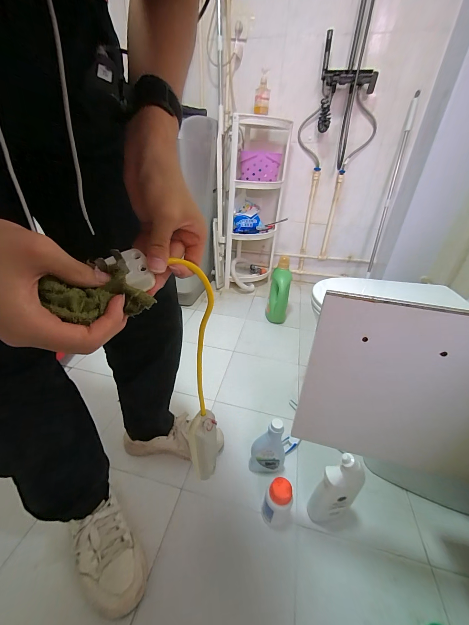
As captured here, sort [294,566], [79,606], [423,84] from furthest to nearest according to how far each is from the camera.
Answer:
[423,84] > [294,566] > [79,606]

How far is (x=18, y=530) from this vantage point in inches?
23.22

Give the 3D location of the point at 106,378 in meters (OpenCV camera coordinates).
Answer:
(-0.456, 0.232, 0.903)

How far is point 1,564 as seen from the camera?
0.547 metres

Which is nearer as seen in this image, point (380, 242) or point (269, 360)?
point (269, 360)

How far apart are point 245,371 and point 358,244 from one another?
1.298m

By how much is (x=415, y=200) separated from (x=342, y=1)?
42.59 inches

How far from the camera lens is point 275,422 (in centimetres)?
65.1

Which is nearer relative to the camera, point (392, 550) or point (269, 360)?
point (392, 550)

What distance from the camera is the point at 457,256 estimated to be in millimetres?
1262

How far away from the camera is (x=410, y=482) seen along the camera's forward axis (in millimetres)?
669

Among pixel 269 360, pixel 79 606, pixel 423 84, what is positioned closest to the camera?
pixel 79 606

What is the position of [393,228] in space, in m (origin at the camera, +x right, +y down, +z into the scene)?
(0.998, -0.530, 1.589)

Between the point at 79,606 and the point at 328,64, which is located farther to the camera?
the point at 328,64

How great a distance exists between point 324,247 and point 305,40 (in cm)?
116.2

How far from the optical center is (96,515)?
52.3 cm

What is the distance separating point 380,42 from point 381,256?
112.3 centimetres

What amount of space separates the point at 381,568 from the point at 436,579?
12.1cm

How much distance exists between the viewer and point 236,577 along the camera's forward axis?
1.879 ft

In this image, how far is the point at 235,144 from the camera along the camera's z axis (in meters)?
1.398

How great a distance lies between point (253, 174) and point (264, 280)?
28.23 inches

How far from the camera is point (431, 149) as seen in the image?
1.369m

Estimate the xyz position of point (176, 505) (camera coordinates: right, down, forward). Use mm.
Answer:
(-149, 499, 658)
